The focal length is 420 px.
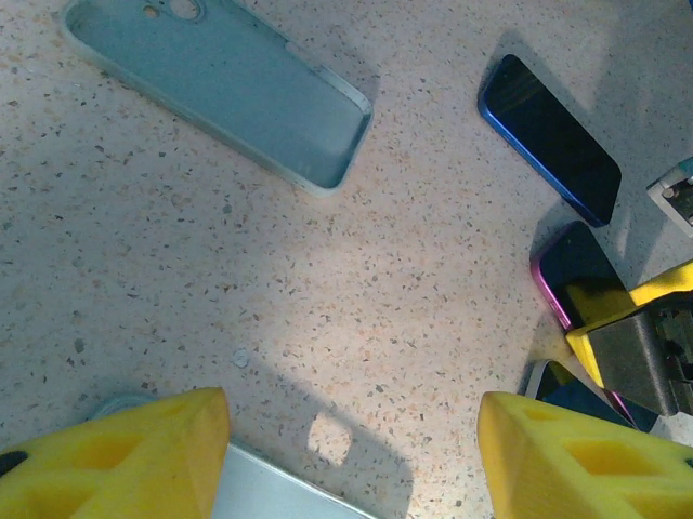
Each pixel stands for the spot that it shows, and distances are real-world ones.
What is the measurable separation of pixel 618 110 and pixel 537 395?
30.9 cm

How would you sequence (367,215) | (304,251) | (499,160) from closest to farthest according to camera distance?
(304,251), (367,215), (499,160)

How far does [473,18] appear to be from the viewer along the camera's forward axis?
0.336m

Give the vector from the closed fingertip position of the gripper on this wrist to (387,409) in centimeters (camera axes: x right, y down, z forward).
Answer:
(1.9, 4.3, 12.2)

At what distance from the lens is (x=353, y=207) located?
9.37 inches

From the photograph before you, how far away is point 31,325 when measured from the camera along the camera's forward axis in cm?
15.9

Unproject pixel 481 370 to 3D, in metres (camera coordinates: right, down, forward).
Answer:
(0.080, 0.066, 0.248)

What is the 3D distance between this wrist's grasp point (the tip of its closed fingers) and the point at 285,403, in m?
0.109

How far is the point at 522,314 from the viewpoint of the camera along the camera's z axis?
0.274m

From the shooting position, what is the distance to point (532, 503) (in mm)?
67

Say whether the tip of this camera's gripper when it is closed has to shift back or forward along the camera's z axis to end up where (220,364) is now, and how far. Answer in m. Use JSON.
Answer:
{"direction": "forward", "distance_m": 0.092}

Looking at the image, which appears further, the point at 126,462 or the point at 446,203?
the point at 446,203

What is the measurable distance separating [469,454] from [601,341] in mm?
102

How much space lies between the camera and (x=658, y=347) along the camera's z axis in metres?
0.222

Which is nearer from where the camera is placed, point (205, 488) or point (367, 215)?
point (205, 488)

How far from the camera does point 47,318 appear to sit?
162 millimetres

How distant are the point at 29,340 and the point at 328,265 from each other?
0.130m

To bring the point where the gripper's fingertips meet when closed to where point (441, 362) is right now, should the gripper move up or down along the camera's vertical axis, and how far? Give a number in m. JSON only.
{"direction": "down", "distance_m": 0.024}

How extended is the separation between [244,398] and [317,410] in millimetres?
36

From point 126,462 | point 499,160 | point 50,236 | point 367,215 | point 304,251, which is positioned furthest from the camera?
point 499,160

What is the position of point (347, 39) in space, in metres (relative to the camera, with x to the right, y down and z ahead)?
(0.000, -0.141, 0.269)

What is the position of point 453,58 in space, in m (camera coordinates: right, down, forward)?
(0.079, -0.149, 0.311)

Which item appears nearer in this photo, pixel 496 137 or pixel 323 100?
pixel 323 100

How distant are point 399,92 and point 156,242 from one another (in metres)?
0.182

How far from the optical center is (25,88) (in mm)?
180

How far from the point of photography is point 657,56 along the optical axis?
0.473 metres

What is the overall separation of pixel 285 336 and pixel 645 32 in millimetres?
546
